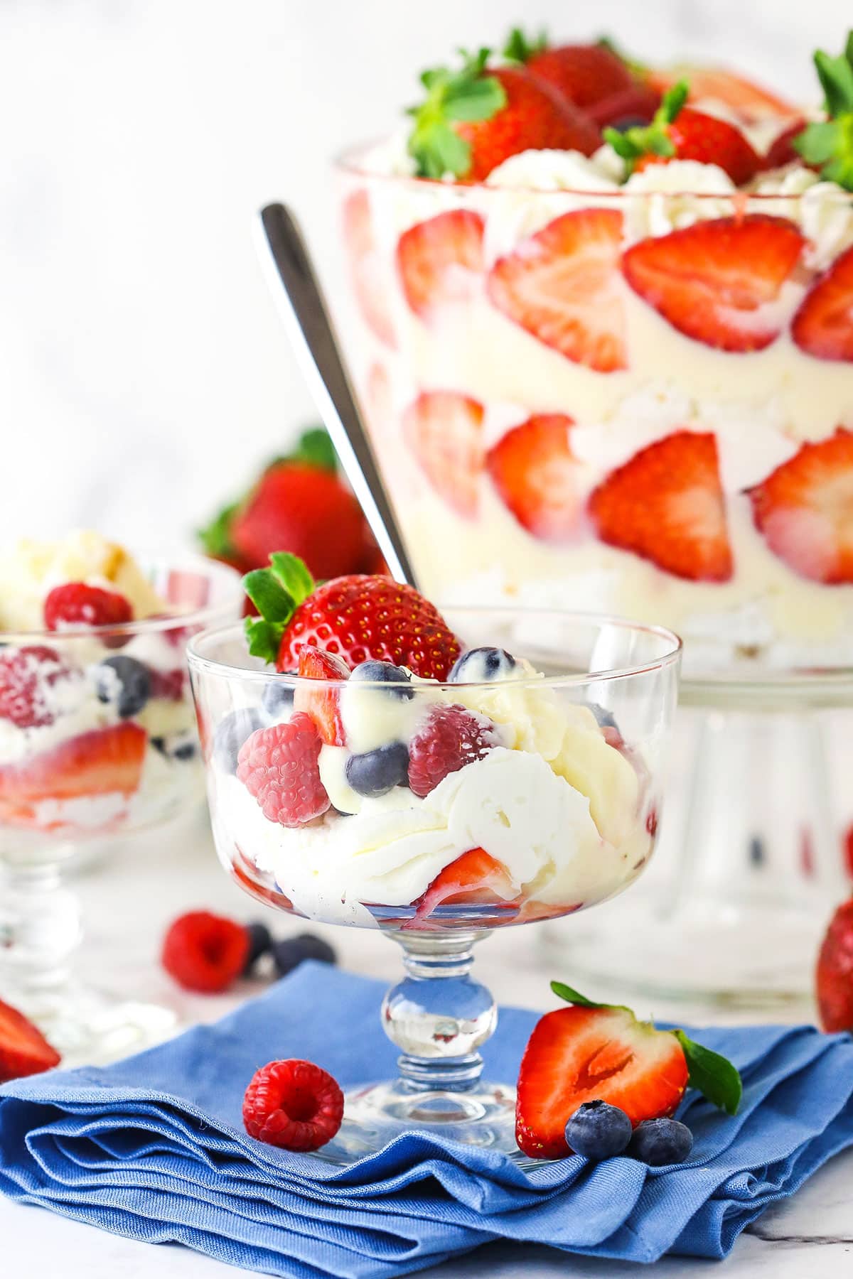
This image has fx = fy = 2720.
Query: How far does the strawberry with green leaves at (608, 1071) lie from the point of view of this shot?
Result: Roughly 57.3 centimetres.
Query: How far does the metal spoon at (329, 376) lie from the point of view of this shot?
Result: Roughly 69.1 centimetres.
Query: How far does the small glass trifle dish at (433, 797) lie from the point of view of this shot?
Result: Roughly 54.5 centimetres.
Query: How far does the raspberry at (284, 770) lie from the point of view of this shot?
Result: Roughly 55.4 centimetres.
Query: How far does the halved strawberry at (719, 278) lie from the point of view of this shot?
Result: Roughly 63.8 centimetres.
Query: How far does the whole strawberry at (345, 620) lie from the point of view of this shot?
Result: Roughly 57.6 centimetres.
